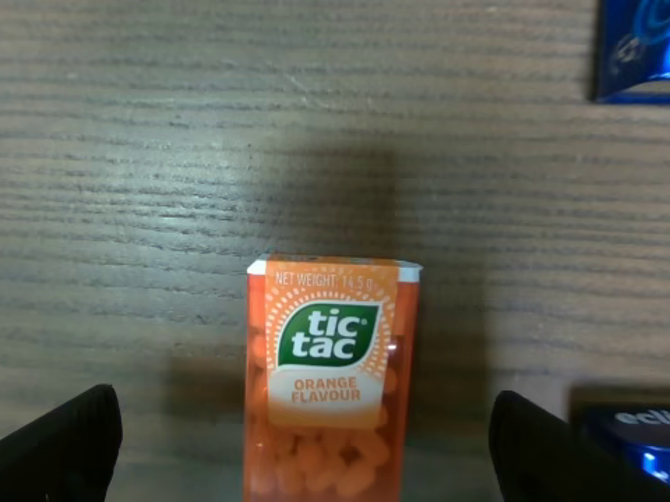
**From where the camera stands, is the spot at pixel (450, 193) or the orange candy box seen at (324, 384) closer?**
the orange candy box seen at (324, 384)

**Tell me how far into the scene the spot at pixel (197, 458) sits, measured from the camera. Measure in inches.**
4.4 inches

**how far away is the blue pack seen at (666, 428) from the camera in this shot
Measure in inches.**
4.2 inches

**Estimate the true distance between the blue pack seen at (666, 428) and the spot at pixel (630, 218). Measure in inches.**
1.9 inches

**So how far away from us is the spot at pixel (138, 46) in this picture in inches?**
4.1 inches

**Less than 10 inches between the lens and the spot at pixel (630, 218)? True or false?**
true

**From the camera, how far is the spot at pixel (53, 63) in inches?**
4.0 inches

